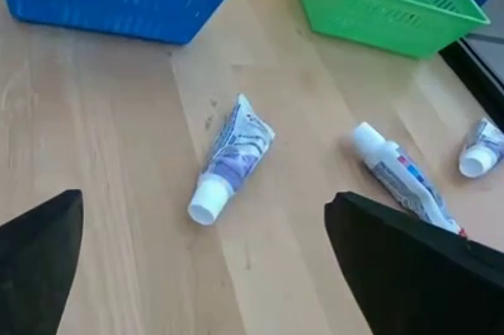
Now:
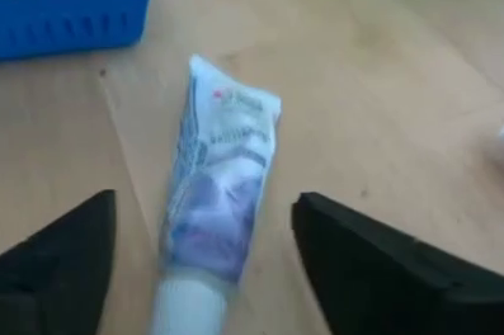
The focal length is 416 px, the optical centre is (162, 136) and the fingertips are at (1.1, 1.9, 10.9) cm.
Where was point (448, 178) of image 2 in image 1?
[324, 150]
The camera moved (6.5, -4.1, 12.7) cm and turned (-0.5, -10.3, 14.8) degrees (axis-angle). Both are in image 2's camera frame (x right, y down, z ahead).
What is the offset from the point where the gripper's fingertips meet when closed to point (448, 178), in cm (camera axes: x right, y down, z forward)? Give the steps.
Match in image 1: (324, 150)
Lens distortion: small
Without the rotation = (324, 150) rotated by (0.5, 10.3, -14.8) degrees = (414, 92)
Parallax in y = 92 − 178 = -86 px
Pixels from centre = 92 − 136 = -44 px
Depth = (focal length × move down − pixels from centre × move ahead) ÷ parallax = (416 × (-4.1) − (-44) × 12.7) ÷ (-86) = (-1705.6 − (-558.8)) ÷ (-86) = -1146.8 ÷ (-86) = 13.3 cm
Right of the camera = (x − centre x) × depth ÷ focal length = (448 − 162) × 13.3 ÷ 416 = 9.1 cm
Down from the camera = (y − centre y) × depth ÷ focal length = (178 − 136) × 13.3 ÷ 416 = 1.3 cm
From the fingertips = (right, down, depth) − fingertips = (9.1, 1.3, 13.3) − (1.1, 1.9, 10.9) = (8.0, -0.6, 2.4) cm
Would the fingertips close on that exact spot? no
